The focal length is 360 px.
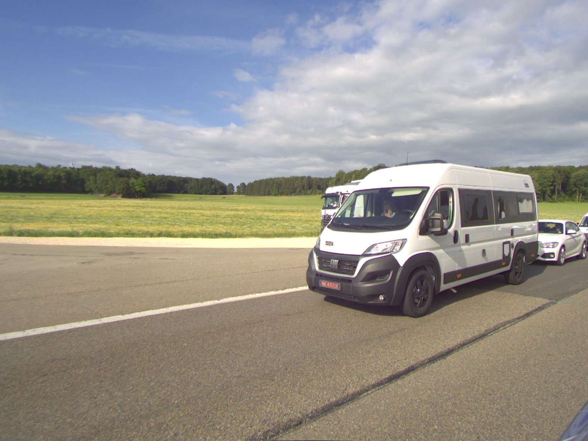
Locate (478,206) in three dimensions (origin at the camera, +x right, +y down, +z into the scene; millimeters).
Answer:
(3651, -269, 7050)

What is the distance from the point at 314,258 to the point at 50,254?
12.5 metres

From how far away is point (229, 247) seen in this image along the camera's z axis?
17.1 meters

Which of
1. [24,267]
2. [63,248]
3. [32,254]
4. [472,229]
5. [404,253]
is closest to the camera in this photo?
[404,253]

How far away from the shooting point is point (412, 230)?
214 inches

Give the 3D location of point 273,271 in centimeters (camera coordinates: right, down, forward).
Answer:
(-53, 129, 973)

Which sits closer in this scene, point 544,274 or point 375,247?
point 375,247

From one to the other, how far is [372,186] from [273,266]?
4.70m

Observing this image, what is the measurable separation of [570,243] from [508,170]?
583 centimetres

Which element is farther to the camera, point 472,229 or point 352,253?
point 472,229

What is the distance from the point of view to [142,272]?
31.8 ft

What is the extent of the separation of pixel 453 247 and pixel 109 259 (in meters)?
11.1

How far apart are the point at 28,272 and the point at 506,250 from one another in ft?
37.9

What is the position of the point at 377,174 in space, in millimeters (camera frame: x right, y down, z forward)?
(1634, -873, 7061)

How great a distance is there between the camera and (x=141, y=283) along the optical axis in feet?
26.9

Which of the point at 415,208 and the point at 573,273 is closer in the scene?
the point at 415,208

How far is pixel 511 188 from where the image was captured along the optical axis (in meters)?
7.65

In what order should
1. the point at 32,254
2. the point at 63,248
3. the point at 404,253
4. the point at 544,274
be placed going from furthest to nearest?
the point at 63,248 → the point at 32,254 → the point at 544,274 → the point at 404,253

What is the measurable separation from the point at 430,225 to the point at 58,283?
7837mm

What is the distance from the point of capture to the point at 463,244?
20.5ft

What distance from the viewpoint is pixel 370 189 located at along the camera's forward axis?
681cm

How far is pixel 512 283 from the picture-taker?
7863mm

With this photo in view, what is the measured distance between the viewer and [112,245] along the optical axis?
58.6 ft
